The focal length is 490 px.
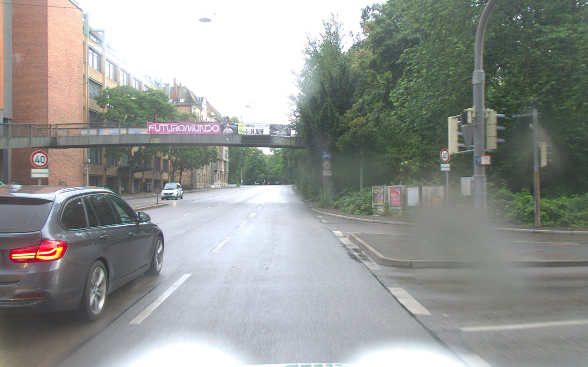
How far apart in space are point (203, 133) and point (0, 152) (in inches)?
613

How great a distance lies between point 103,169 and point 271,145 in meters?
36.7

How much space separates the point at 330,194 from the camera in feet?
99.3

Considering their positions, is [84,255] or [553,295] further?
[553,295]

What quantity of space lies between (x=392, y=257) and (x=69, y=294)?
6627mm

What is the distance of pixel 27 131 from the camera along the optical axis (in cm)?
4467

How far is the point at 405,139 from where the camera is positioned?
3183 cm

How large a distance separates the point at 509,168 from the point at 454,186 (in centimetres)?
279

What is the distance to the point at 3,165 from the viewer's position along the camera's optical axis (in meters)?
38.4

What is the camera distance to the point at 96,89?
67.7 metres

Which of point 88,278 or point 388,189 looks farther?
point 388,189

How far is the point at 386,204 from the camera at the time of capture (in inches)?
948

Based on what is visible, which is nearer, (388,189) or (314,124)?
(388,189)

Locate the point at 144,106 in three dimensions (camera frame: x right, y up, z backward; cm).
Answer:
(-2054, 942, -6585)

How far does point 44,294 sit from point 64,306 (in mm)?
619

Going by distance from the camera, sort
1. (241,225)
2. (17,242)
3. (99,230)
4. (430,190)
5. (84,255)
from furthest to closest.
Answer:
1. (430,190)
2. (241,225)
3. (99,230)
4. (84,255)
5. (17,242)

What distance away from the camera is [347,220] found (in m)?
22.4

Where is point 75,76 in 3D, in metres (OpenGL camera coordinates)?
(-22.69, 10.10, -50.21)

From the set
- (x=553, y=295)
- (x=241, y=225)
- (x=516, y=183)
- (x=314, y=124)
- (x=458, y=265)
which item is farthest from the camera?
(x=314, y=124)

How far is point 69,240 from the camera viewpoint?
4881 mm

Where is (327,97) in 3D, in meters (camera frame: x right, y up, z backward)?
(1.93, 5.32, -33.00)

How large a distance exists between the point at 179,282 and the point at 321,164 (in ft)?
83.9

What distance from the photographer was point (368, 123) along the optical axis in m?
32.6
